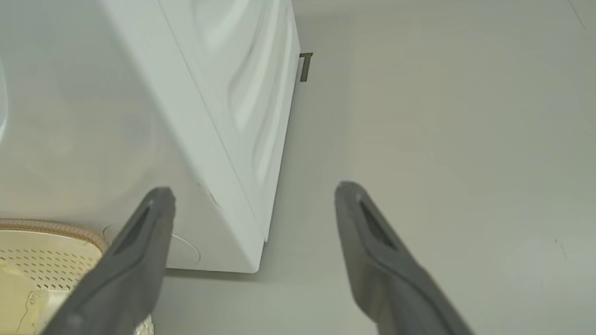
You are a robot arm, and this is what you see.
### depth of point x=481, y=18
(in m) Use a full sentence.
Relative to the camera, point x=481, y=18 sits at a depth of 0.689m.

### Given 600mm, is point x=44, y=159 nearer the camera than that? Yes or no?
yes

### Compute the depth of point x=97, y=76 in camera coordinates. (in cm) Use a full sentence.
Point x=97, y=76 has a depth from the camera of 24.5cm.

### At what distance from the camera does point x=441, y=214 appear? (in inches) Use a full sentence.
The distance between the lens and point x=441, y=214 is 19.6in.

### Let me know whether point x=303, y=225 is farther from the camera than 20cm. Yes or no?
yes

